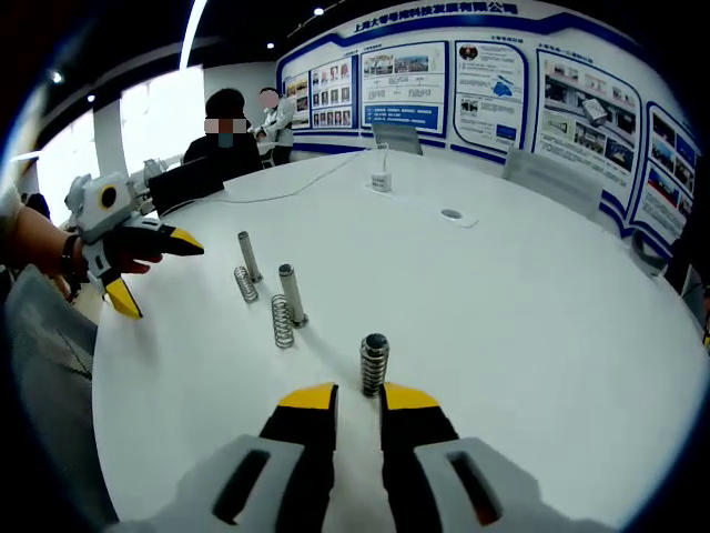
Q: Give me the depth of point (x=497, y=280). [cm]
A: Around 24.2 centimetres.
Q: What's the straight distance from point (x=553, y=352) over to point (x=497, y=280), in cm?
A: Around 11.1 centimetres.
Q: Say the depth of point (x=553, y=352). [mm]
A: Around 156 millimetres.
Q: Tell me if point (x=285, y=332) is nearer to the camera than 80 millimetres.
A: No.
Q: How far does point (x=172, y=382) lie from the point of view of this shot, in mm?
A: Around 134 millimetres.
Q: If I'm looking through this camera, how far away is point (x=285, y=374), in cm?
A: Around 15.6 centimetres.
